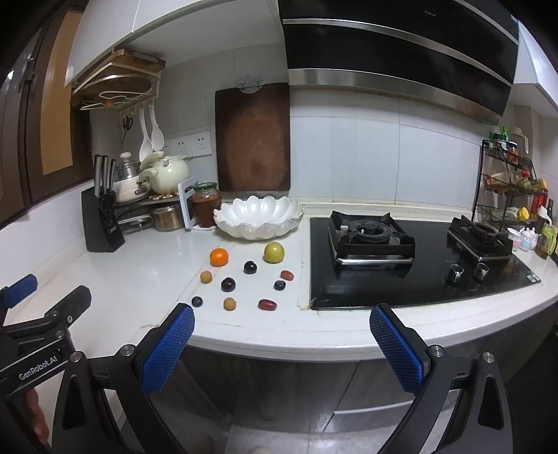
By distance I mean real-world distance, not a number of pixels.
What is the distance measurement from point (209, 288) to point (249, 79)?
69.1cm

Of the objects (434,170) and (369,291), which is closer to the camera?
(369,291)

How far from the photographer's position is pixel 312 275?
441 mm

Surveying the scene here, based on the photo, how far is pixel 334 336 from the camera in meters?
0.301

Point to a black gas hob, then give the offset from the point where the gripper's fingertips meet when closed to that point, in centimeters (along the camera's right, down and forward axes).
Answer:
[412,258], offset (31.5, 0.9, 32.6)

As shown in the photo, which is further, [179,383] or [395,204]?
[395,204]

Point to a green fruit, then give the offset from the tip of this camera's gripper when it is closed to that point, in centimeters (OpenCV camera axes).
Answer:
[274, 252], offset (-1.9, -0.9, 35.3)

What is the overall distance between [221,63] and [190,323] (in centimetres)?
85.6

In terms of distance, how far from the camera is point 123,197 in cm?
62.1

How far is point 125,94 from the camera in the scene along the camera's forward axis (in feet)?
1.484

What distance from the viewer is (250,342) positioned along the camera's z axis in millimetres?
297

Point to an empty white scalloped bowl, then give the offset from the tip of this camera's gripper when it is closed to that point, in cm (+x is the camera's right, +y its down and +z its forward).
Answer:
[259,217], offset (-8.1, -11.5, 61.5)

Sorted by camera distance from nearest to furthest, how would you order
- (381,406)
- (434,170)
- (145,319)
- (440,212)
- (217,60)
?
(145,319) → (381,406) → (217,60) → (434,170) → (440,212)

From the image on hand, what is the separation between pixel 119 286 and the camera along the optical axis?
408 mm

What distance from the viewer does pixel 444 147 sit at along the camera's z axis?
610mm

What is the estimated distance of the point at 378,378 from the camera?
36.1 centimetres

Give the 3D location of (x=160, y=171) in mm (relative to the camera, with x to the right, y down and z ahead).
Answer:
(-413, -231, 621)

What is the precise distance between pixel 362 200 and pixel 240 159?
1.550 feet

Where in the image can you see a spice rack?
(509, 182)

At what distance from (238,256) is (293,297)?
0.204m

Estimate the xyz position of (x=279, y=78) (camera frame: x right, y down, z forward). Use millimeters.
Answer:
(-10, -558, 590)
